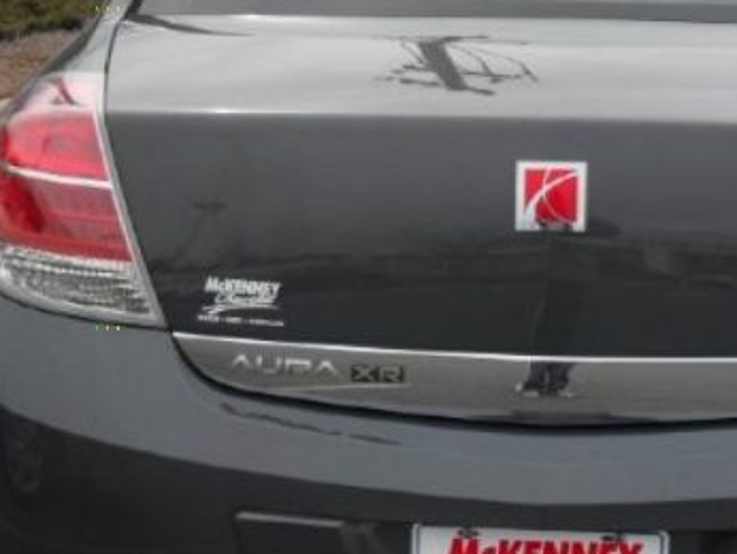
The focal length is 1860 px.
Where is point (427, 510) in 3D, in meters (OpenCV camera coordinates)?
(0.07, 0.29, 2.31)

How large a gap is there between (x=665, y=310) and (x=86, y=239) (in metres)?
0.76

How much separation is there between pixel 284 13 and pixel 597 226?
73 centimetres

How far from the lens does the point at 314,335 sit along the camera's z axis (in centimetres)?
237

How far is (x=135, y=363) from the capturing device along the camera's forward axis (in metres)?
2.43

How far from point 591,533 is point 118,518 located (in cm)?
61

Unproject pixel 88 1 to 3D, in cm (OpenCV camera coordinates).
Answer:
(-141, -140, 950)

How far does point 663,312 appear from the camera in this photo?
2.32 metres

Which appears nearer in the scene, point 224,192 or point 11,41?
point 224,192

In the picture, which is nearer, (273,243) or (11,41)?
(273,243)

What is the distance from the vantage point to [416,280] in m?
2.35

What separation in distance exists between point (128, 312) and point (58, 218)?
167 millimetres

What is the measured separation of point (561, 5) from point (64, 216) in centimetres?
84

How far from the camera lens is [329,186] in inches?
93.7

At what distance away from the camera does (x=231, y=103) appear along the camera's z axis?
8.09 ft

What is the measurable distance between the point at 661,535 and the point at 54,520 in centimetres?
79

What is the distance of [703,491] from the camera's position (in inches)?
89.7

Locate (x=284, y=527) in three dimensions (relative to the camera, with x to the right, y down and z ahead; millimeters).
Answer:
(-104, 312, 2352)

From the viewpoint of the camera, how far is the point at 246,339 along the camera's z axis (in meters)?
2.39

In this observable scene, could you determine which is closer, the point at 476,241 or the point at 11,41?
the point at 476,241

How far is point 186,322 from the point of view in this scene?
242 centimetres
